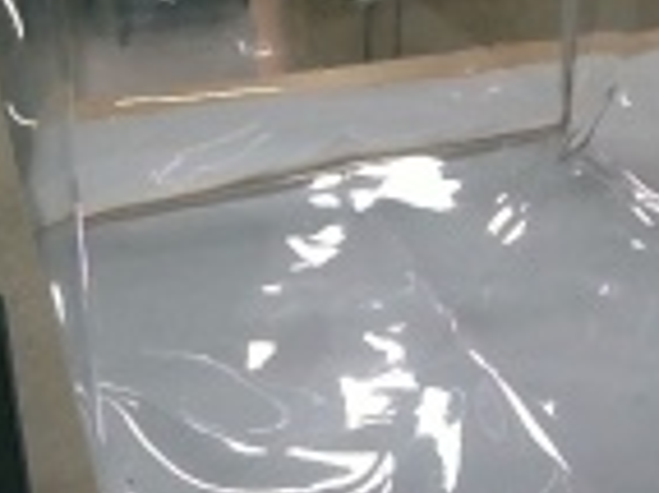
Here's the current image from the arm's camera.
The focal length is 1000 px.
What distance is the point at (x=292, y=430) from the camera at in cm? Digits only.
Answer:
23.0
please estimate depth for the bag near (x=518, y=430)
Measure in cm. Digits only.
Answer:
22.5
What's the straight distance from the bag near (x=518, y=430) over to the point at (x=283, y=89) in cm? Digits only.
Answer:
26.1
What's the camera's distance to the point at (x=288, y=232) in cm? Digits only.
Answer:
32.5
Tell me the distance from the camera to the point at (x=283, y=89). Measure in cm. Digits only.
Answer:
45.3
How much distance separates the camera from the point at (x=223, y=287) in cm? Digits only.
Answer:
29.4
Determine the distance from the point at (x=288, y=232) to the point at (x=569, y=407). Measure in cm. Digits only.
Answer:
12.4
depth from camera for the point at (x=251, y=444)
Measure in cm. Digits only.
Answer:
22.7
